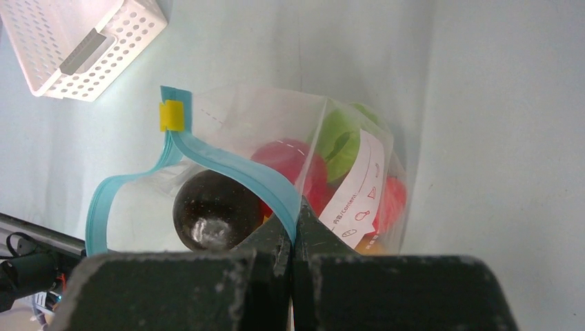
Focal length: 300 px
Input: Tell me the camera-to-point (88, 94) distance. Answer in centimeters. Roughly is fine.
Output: 46 cm
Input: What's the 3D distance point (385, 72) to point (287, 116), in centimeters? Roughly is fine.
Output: 12 cm
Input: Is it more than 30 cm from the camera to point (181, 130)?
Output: No
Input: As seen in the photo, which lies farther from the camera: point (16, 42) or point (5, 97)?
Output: Point (5, 97)
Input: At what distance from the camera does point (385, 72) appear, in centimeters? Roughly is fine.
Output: 32 cm
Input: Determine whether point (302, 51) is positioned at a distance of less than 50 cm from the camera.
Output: Yes
